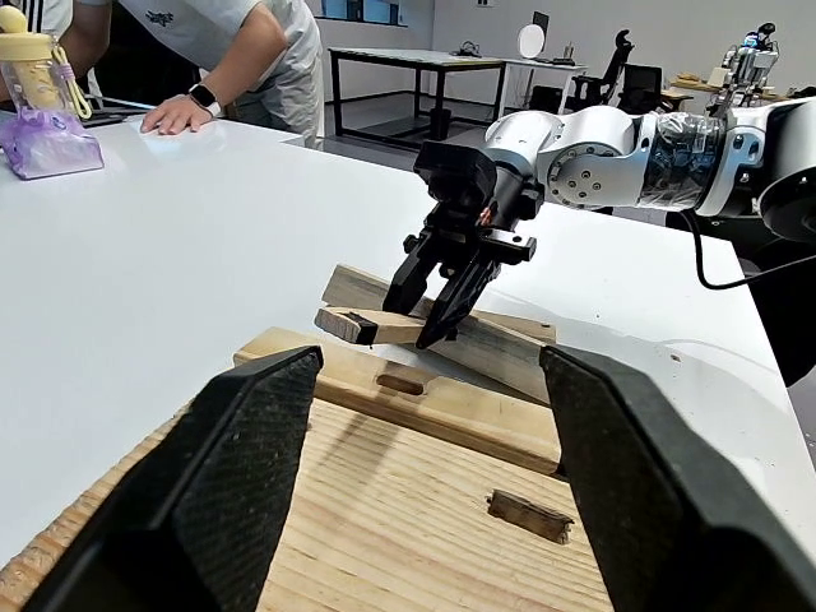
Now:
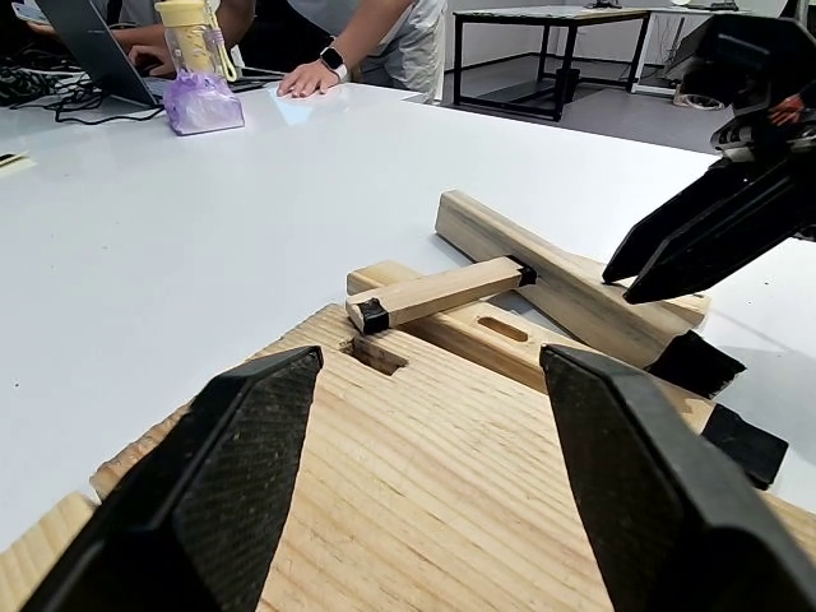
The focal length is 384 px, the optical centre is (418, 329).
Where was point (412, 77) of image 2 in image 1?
[292, 114]
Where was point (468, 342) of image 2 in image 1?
[369, 404]
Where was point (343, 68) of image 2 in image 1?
[216, 105]
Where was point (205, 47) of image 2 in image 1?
[52, 83]
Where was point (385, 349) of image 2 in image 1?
hidden
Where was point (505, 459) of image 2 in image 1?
[408, 517]
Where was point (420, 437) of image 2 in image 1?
[327, 510]
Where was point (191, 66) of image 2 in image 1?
[36, 103]
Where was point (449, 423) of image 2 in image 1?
[355, 490]
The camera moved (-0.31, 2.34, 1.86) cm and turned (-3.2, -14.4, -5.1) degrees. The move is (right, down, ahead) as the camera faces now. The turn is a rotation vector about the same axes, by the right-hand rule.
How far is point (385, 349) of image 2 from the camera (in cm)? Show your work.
In image 1: hidden, so can't triangulate
Estimated depth ≈ 21.0 cm
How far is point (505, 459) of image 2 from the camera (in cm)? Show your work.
In image 1: (408, 517)
Lens distortion: small
With the camera's turn undone = (408, 517) rotated by (3.2, 14.4, 5.1) degrees = (489, 497)
Shift in y = 497 − 459 = 38 px
Pixels from centre = 497 − 329 = 168 px
Depth = (focal length × move down − pixels from centre × move ahead) / shift = (384 × 2.34 − 168 × 1.86) / 38 = (898.56 − 312.48) / 38 = 586.08 / 38 = 15.4 cm
